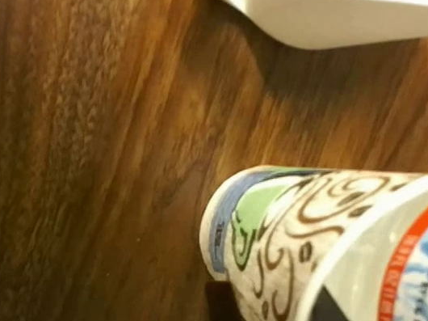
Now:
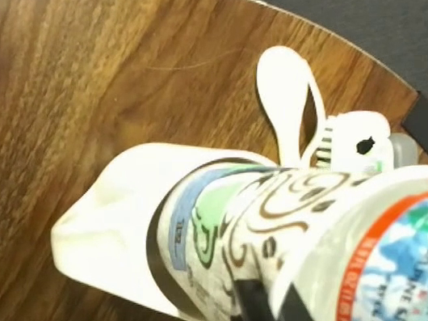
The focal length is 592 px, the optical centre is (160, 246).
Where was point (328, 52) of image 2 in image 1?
out of view
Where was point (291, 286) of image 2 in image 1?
moved
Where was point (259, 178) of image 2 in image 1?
moved
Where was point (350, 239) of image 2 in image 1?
moved
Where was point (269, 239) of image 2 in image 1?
moved
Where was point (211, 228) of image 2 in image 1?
moved
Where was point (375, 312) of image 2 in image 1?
moved
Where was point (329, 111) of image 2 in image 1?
out of view
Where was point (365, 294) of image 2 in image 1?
moved
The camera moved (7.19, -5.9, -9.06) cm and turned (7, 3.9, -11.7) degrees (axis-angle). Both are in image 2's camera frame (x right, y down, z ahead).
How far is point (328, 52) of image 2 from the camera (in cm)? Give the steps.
Match in image 1: out of view, so can't triangulate
Estimated depth ≈ 38.0 cm
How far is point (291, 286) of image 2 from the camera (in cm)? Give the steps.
Match in image 1: it moved, so can't triangulate
Estimated depth ≈ 15.9 cm
